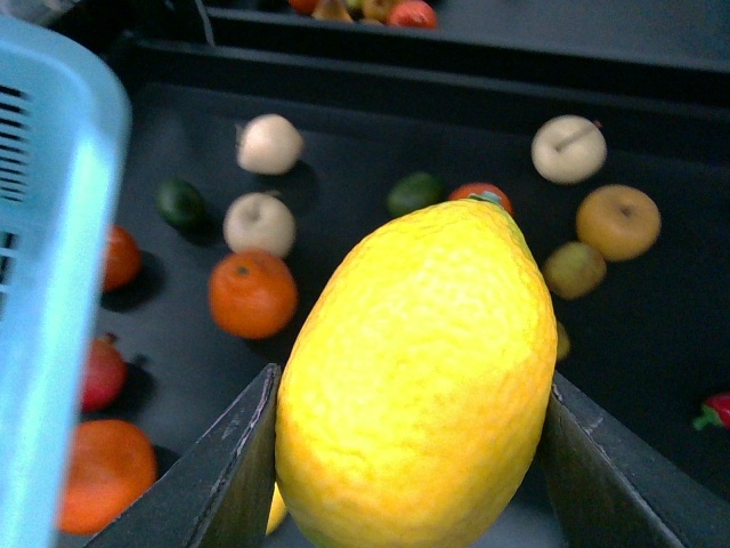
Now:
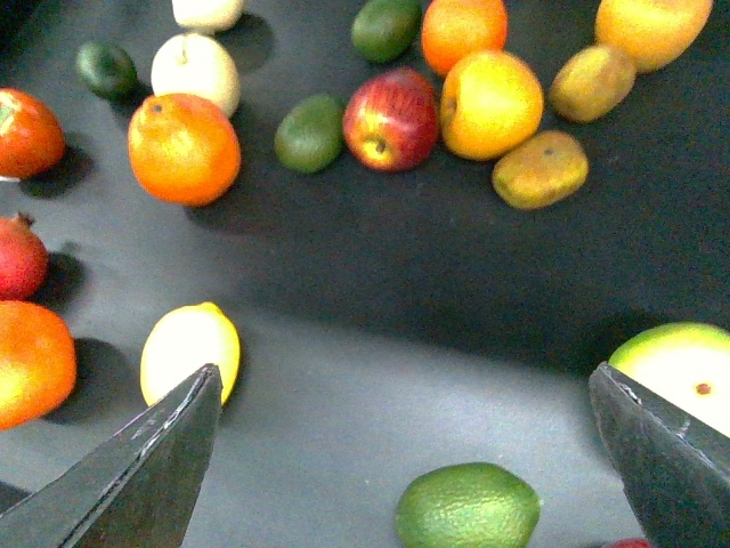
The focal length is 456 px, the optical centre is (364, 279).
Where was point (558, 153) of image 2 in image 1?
hidden
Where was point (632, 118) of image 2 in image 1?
[602, 299]
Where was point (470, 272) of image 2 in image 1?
hidden
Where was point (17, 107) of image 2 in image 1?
[113, 240]
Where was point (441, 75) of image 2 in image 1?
hidden
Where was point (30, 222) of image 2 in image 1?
[113, 339]
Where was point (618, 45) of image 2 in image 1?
[593, 246]
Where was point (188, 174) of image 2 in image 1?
[258, 320]
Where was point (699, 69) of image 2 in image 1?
[652, 264]
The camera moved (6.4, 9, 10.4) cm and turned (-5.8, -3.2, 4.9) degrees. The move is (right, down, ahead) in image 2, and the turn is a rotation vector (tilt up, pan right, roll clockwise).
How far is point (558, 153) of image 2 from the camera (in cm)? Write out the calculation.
Same point in image 1: hidden, so can't triangulate
Depth ≈ 34.4 cm
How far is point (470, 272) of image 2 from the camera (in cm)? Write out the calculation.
Same point in image 1: hidden, so can't triangulate
Depth ≈ 35.5 cm
